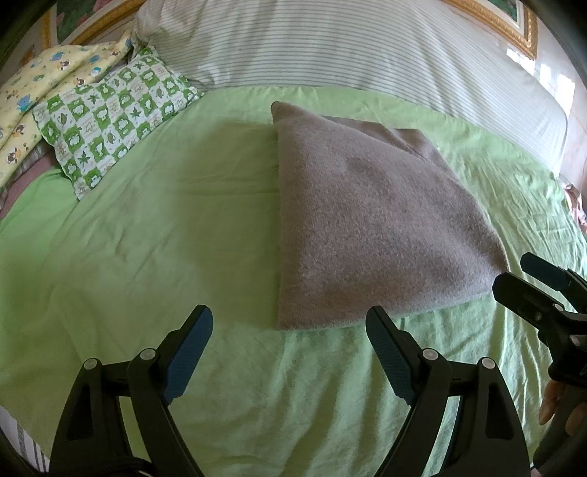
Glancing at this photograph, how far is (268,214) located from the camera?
24.0 cm

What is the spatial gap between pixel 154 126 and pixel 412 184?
0.47 meters

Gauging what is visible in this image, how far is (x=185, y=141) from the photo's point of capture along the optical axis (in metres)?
0.33

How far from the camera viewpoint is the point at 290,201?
0.19 meters

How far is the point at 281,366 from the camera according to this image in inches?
6.06

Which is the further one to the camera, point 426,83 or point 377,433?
point 426,83

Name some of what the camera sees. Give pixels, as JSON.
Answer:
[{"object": "green checked pillow", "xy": [110, 114]}]

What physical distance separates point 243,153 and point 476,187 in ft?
1.18

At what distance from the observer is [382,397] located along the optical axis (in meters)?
0.13

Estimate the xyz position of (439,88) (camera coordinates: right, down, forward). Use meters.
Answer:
(0.368, -0.384, 0.355)

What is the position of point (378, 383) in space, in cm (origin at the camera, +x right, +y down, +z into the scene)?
(6.9, 10.3, 14.1)

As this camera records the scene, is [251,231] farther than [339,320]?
Yes

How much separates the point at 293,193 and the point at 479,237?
184 millimetres

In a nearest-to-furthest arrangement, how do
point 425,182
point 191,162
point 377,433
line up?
point 377,433 < point 425,182 < point 191,162

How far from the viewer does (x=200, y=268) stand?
203 mm

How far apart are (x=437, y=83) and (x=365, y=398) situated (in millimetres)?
622

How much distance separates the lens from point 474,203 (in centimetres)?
17.7

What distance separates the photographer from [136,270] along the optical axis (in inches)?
7.88
